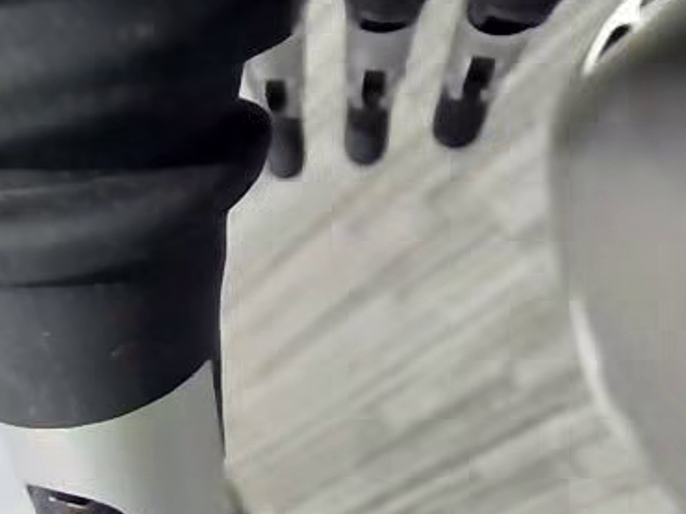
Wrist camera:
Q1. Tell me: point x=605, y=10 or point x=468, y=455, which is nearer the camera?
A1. point x=605, y=10

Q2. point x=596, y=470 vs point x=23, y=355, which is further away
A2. It's point x=596, y=470.

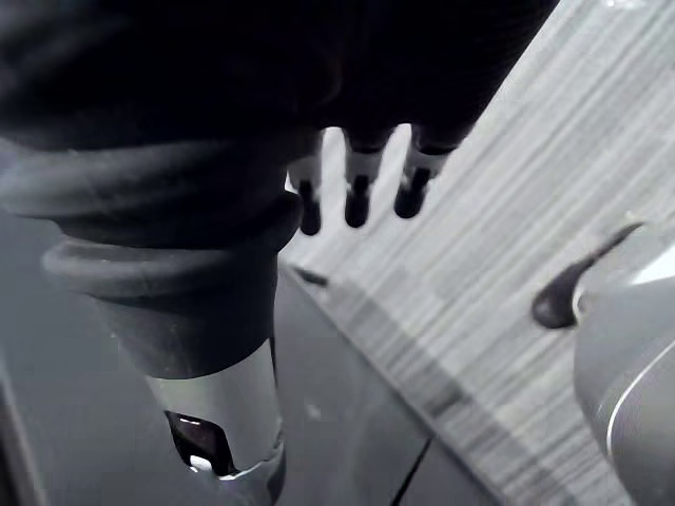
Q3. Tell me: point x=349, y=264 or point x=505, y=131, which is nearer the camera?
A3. point x=505, y=131

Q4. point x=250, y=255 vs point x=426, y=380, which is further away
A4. It's point x=426, y=380.

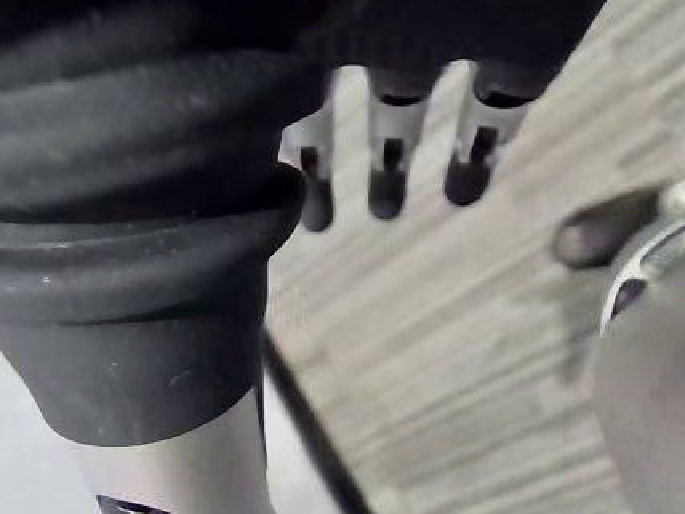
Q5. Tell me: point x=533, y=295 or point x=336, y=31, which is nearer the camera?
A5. point x=336, y=31

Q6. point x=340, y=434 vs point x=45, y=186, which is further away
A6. It's point x=340, y=434.

